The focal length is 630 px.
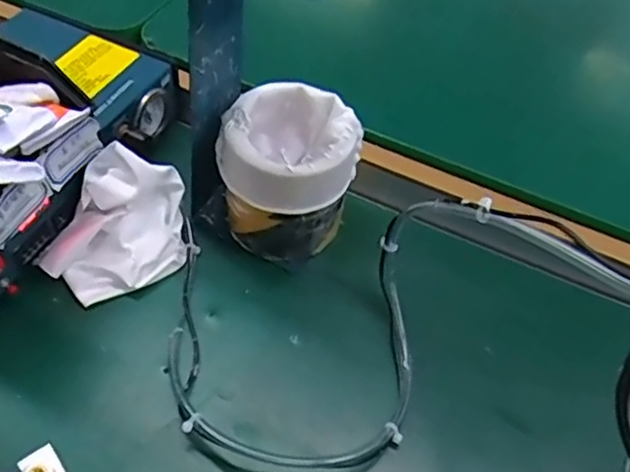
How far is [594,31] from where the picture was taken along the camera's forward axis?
849 mm

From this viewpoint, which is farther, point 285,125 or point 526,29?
point 526,29

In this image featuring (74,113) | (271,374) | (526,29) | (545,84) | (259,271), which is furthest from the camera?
(545,84)

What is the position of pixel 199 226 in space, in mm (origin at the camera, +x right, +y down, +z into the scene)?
(-87, -7, 469)

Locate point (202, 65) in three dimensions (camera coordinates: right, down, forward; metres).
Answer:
(-0.068, -0.103, 0.376)

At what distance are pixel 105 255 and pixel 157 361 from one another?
0.284 feet

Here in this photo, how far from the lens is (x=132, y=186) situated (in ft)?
1.396

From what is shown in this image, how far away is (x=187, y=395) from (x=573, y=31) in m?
0.745

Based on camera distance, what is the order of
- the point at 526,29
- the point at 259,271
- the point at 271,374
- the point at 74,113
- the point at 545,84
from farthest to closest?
the point at 545,84 > the point at 526,29 > the point at 259,271 > the point at 271,374 > the point at 74,113

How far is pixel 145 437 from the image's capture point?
36.9 centimetres

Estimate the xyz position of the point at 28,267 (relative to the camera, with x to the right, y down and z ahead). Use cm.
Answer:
(-19.7, 2.2, 42.0)

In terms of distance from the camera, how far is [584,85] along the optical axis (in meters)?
0.962

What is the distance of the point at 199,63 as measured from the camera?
1.226 feet

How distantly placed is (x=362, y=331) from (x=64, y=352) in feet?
0.650

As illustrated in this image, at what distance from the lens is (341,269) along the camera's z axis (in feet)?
1.529

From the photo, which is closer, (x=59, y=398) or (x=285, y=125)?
(x=59, y=398)

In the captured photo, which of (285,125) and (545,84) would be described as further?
(545,84)

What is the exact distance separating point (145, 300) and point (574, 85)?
0.789 metres

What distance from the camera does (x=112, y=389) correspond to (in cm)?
38.6

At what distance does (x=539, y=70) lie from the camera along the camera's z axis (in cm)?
97.0

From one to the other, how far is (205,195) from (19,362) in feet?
0.581

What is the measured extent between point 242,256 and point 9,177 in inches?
7.11

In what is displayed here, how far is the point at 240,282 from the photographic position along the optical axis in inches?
17.53
